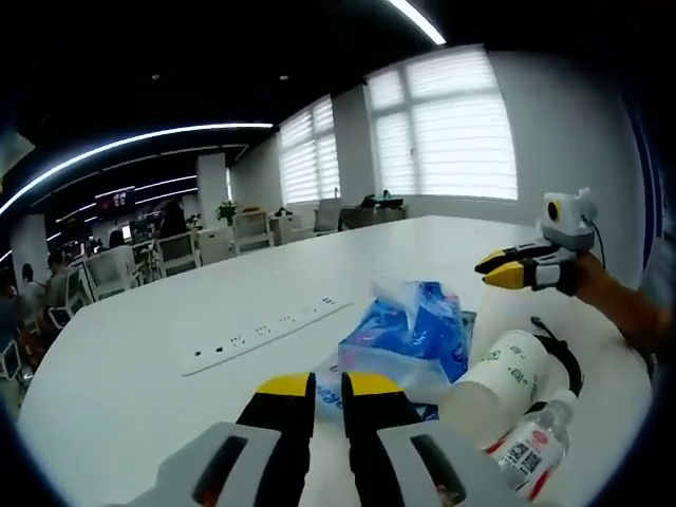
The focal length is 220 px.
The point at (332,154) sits 309.1 centimetres from the camera.
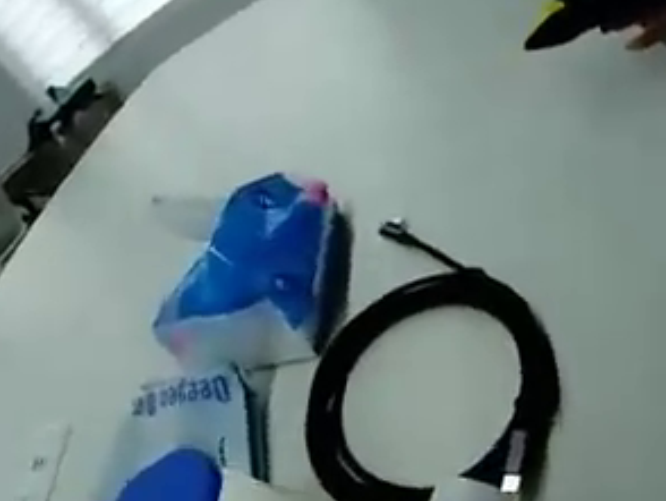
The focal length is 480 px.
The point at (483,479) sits 17.1 centimetres from the camera.
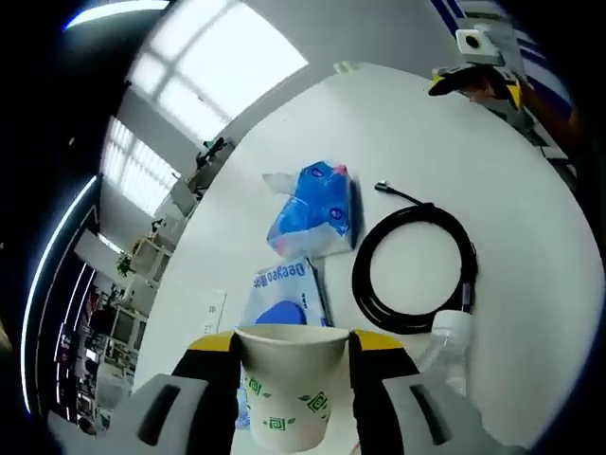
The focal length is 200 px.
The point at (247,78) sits 151.3 centimetres from the camera.
